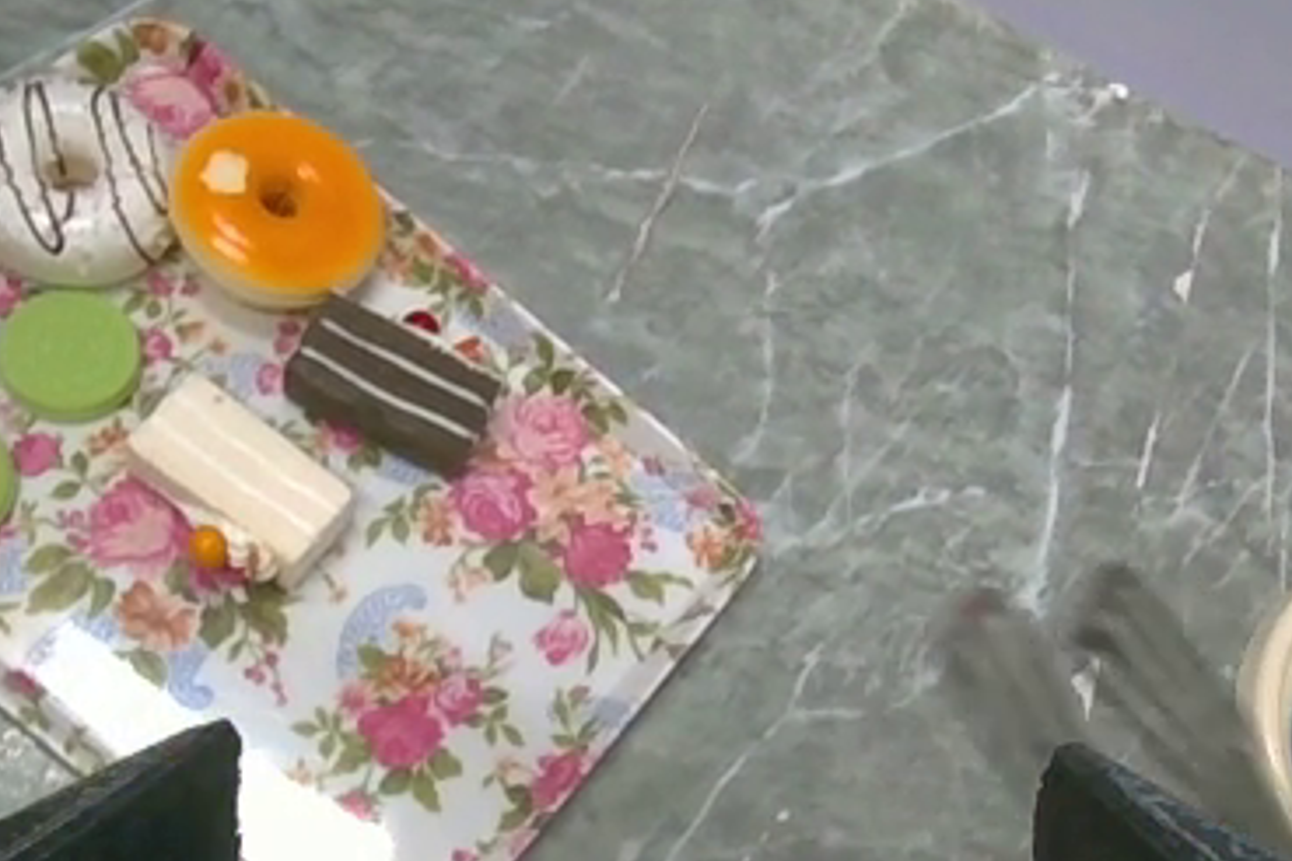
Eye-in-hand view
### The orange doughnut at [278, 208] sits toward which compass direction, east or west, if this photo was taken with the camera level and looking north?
west

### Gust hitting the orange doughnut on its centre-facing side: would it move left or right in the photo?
left

